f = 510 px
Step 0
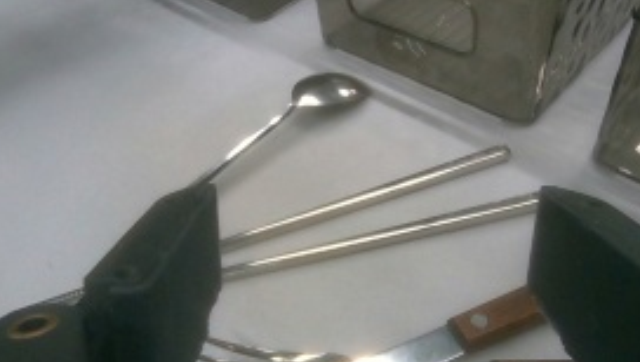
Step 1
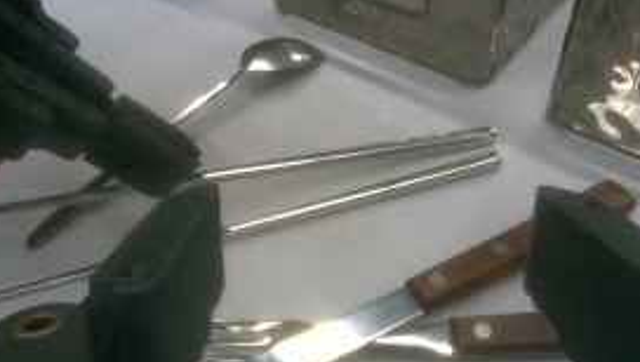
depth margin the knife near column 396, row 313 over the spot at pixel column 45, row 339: 5 inches
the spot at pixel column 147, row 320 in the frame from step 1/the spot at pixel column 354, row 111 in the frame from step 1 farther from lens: the spot at pixel column 354, row 111 in the frame from step 1
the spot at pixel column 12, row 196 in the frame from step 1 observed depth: 10 inches
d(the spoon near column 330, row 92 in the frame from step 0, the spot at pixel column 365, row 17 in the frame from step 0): 2 inches
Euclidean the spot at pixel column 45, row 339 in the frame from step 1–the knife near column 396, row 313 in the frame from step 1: 5 inches
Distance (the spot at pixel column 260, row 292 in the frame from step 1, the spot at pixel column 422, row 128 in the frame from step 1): 4 inches
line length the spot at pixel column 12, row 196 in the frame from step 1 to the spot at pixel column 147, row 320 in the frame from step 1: 9 inches
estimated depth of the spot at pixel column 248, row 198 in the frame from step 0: 10 inches
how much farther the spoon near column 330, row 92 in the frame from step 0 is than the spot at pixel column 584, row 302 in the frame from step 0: 8 inches
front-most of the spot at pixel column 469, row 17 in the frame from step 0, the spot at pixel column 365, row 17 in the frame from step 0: the spot at pixel column 469, row 17 in the frame from step 0
